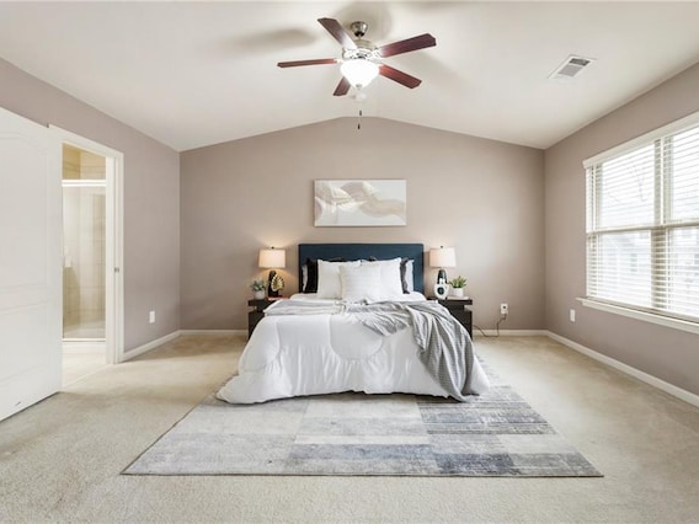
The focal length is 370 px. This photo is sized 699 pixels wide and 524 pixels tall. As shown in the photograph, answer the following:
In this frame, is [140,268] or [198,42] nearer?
[198,42]

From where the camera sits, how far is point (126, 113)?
374cm

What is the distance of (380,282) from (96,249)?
3.63 metres

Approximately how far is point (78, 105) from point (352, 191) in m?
2.95

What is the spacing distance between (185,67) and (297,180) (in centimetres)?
206

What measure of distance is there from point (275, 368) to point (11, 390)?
1786 mm

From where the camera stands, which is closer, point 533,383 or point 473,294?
point 533,383

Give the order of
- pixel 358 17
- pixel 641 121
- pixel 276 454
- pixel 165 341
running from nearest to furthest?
1. pixel 276 454
2. pixel 358 17
3. pixel 641 121
4. pixel 165 341

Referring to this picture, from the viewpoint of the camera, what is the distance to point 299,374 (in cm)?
275

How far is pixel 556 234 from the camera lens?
14.9 feet

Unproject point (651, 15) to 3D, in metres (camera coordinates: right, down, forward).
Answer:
(1.89, -1.54, 2.22)

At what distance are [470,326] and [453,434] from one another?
2356 millimetres

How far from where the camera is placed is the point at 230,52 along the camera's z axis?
116 inches

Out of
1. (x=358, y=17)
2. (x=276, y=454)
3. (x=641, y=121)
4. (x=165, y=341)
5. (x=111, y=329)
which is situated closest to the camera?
(x=276, y=454)

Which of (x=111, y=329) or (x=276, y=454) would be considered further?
(x=111, y=329)

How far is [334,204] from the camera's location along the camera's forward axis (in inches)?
194

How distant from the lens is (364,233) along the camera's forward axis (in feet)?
16.2

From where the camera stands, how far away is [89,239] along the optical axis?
4736mm

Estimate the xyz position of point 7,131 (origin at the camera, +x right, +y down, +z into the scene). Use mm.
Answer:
(-2324, -894, 2578)

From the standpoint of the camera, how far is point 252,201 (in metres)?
4.99

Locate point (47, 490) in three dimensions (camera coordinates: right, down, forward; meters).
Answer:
(-1.41, 1.06, 1.76)

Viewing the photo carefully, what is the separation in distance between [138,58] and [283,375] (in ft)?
8.74

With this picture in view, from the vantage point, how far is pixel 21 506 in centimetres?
165
